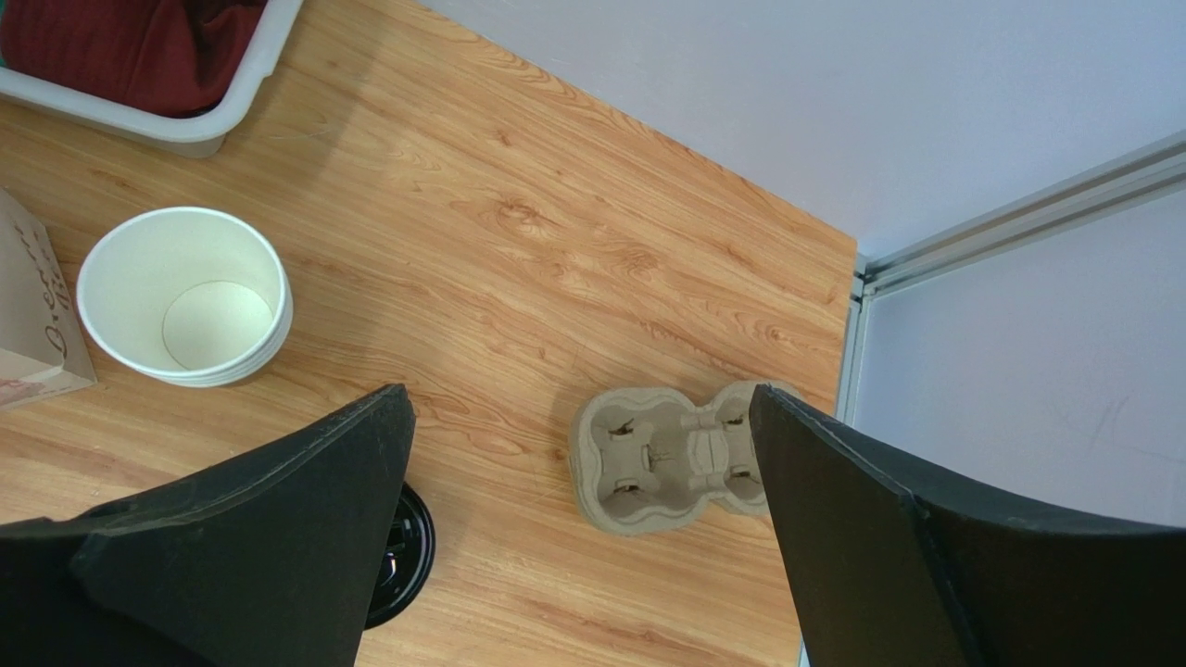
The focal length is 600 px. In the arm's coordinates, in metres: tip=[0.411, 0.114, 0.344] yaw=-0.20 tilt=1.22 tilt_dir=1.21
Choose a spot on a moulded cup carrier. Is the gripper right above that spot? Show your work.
Moulded cup carrier: at (669, 459)
Where the gripper would land: (416, 478)
Gap right in the image ≈ 0.186 m
Gap up in the image ≈ 0.016 m
Image right, in the arm's axes = (cos(yaw), sin(yaw)) = (cos(-0.20), sin(-0.20)) = (0.980, -0.199)
Image up, in the arm's axes = (-sin(yaw), cos(yaw)) = (0.199, 0.980)
Move = gap right × image right + gap up × image up = 0.186 × (0.980, -0.199) + 0.016 × (0.199, 0.980) = (0.185, -0.021) m
Goal = tip + move = (0.411, 0.114) + (0.185, -0.021) = (0.596, 0.093) m
Distance to move = √(0.185² + (-0.021)²) = 0.186 m
Lined up (within 0.02 m)? 0.186 ≥ 0.02, so no
